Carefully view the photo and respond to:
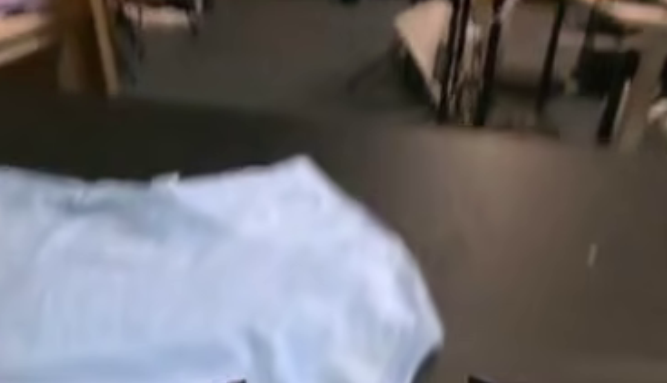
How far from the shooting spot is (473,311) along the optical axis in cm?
45.3

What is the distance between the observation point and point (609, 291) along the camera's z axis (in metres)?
0.49

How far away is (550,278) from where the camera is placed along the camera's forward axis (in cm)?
50.3

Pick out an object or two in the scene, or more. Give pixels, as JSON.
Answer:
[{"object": "blue cloth", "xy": [58, 316]}]

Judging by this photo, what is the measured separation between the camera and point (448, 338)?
0.42m

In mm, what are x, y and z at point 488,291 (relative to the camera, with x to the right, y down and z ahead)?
(125, 81, 479)

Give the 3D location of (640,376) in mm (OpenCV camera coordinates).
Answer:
(206, 124, 391)

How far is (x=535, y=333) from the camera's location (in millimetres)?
431

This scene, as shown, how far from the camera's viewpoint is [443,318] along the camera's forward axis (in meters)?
0.44

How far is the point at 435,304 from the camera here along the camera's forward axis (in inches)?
17.97

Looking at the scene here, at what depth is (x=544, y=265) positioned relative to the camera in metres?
0.52
